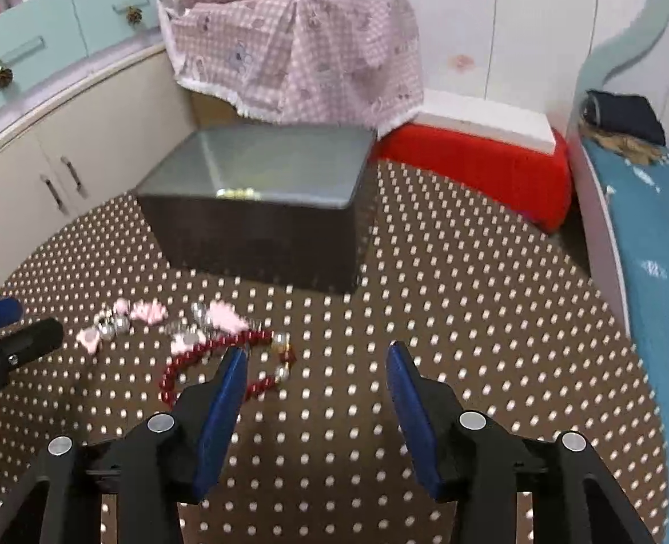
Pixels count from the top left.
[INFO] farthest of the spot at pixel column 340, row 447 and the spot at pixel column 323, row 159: spot at pixel column 323, row 159
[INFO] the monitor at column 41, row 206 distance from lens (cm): No monitor visible
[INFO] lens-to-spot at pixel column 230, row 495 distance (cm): 13.9
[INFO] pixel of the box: column 262, row 210
